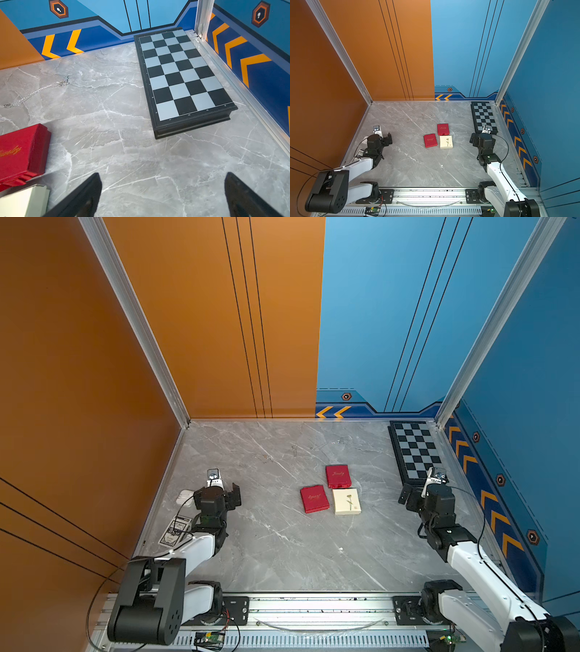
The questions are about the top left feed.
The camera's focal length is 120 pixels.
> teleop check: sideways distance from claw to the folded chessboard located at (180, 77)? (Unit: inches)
1.5 inches to the right or so.
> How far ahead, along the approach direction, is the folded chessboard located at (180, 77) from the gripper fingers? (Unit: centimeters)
Roughly 21.5 centimeters ahead of the tips.
